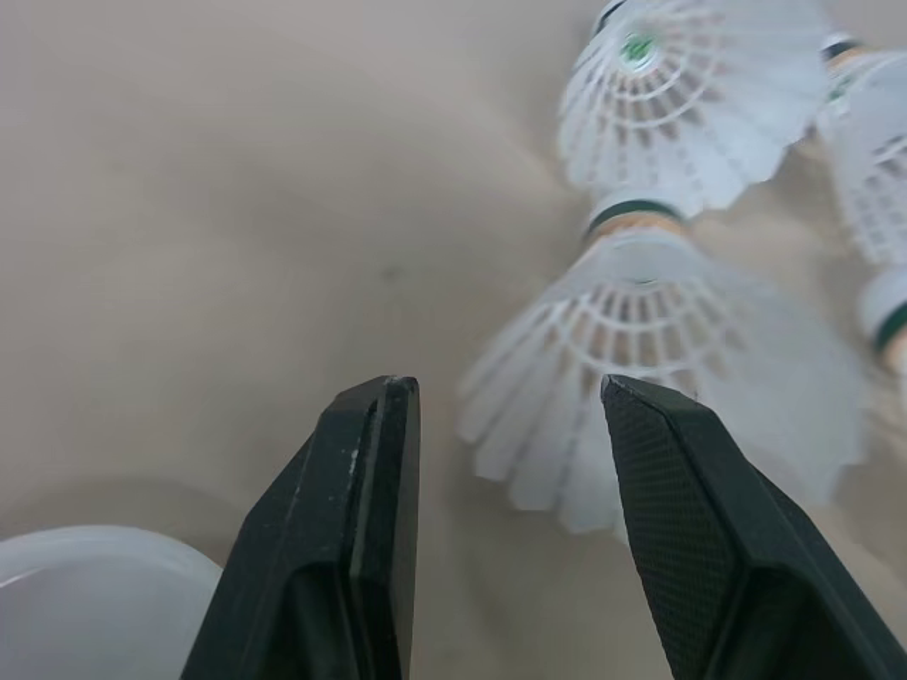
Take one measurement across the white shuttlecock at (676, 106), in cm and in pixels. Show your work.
Real size ≈ 7.0 cm
Endpoints: (561, 106), (819, 106)
Apparent size = 819 − 561 = 258 px
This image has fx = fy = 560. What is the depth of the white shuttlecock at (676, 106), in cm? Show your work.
Distance = focal length × real size / apparent size = 560 × 7.0 / 258 = 15.2 cm
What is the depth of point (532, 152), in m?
0.16
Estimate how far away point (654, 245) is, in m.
0.13
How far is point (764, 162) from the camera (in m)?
0.15
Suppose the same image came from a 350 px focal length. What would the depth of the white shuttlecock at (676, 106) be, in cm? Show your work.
Distance = focal length × real size / apparent size = 350 × 7.0 / 258 = 9.5 cm
